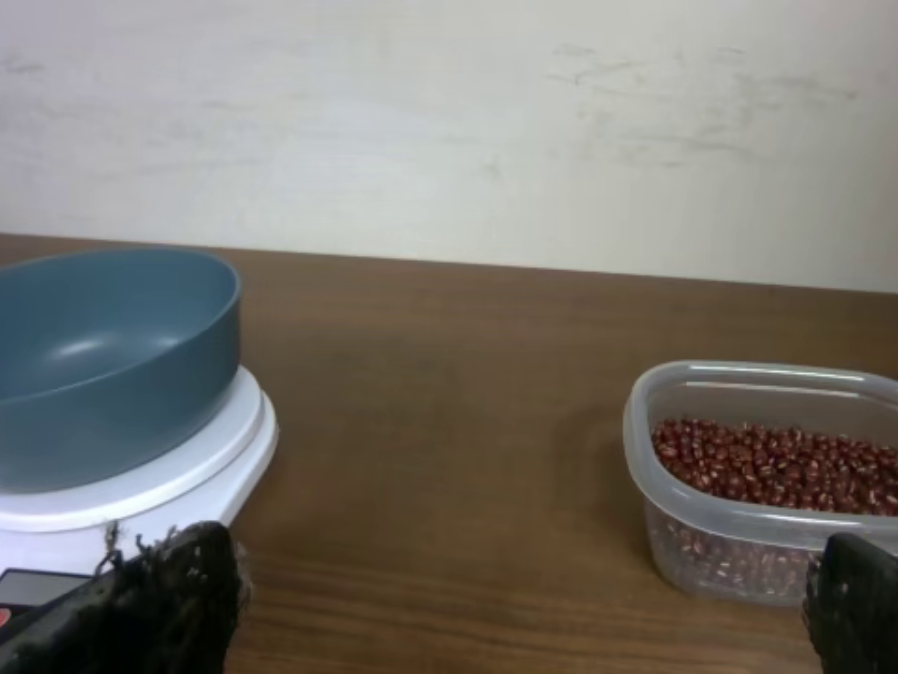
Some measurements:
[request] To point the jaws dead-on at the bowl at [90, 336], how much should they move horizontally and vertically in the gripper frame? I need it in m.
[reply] Left: 0.273 meters, down: 0.082 meters
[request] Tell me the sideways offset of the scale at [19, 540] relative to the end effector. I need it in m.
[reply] Left: 0.236 meters
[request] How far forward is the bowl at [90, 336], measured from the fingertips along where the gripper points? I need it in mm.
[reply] Roughly 262 millimeters
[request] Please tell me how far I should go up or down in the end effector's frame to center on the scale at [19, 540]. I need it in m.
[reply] Down: 0.129 meters
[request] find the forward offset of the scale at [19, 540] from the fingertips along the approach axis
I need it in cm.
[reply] Roughly 13.9 centimeters
